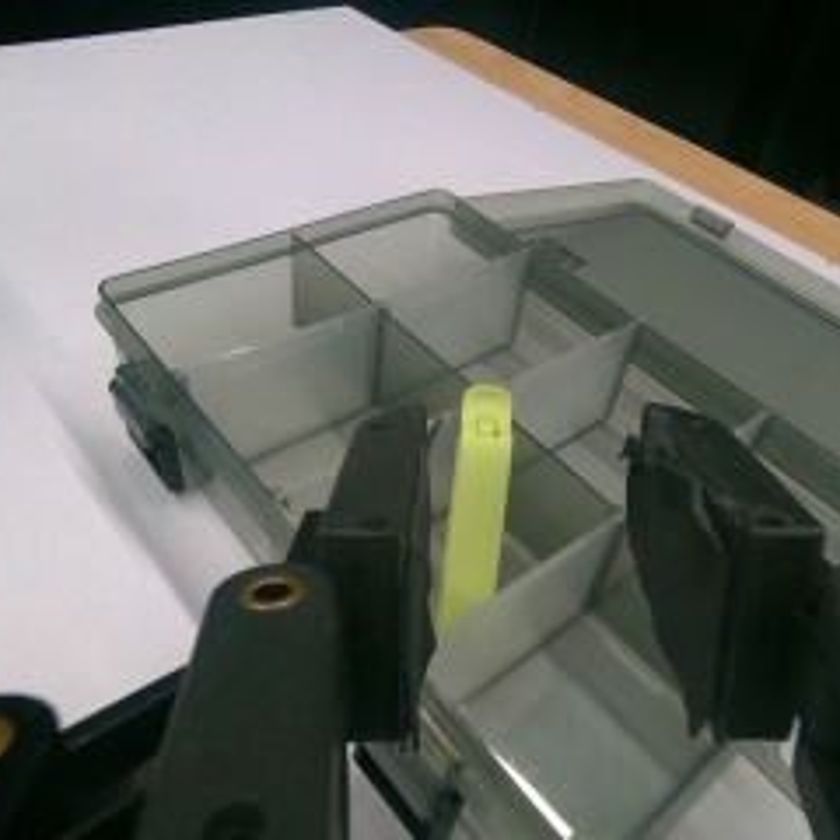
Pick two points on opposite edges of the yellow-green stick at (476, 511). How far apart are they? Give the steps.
Physical size: about 1.5 cm
Edges: (448, 508), (507, 515)
Size in the image = sqrt((507 - 448)^2 + (515 - 508)^2) = 59 px
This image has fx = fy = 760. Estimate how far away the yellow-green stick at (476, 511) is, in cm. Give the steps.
Depth = focal length * physical size / size in the image = 760 * 1.5 / 59 = 19.3 cm
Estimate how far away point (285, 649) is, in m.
0.062
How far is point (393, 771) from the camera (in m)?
0.147
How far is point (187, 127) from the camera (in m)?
0.384
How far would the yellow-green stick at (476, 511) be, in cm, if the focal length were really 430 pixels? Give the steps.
Depth = focal length * physical size / size in the image = 430 * 1.5 / 59 = 10.9 cm
